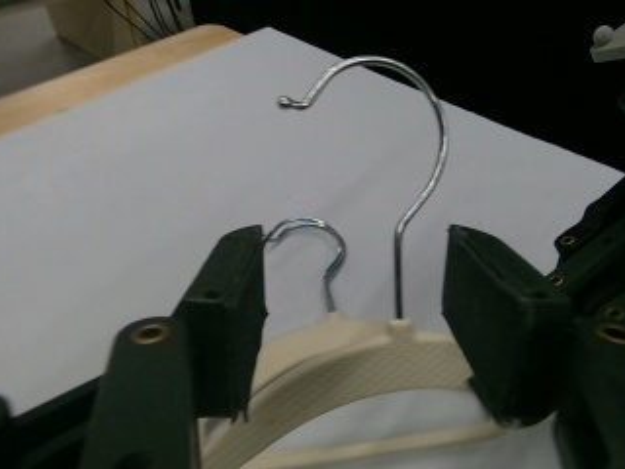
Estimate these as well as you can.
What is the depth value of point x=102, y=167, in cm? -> 32.5
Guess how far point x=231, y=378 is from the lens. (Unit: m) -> 0.078
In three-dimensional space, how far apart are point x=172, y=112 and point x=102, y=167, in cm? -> 8.8
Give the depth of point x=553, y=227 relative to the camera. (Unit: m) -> 0.308
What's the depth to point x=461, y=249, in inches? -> 3.7
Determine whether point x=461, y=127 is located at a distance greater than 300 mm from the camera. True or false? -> true
